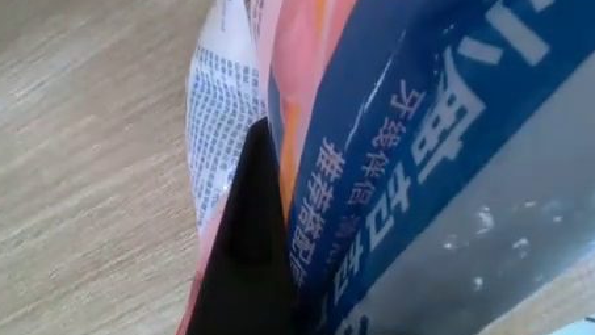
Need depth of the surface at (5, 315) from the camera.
about 20.5 cm

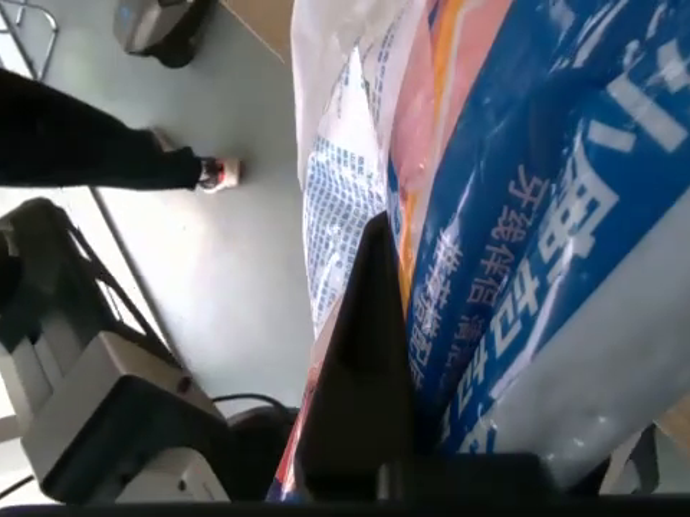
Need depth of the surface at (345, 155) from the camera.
about 13.5 cm

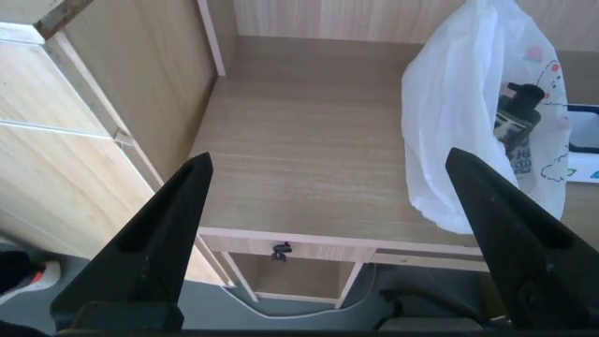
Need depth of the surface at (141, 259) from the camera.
about 7.9 cm

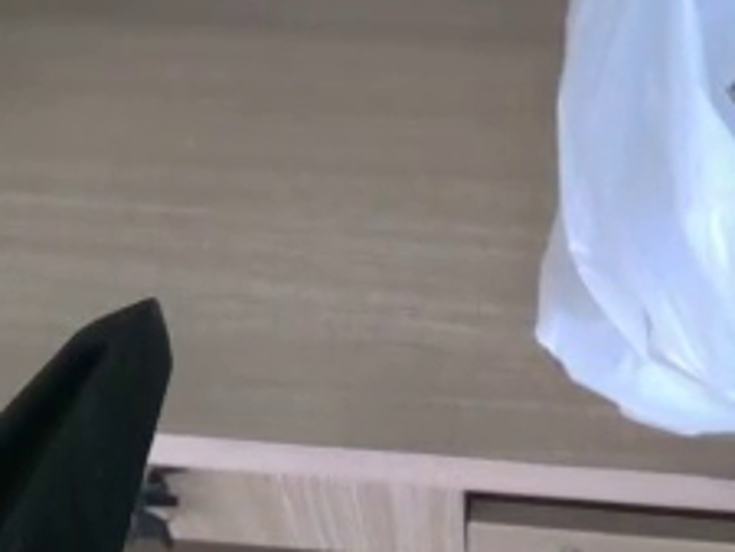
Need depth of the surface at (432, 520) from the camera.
about 53.0 cm

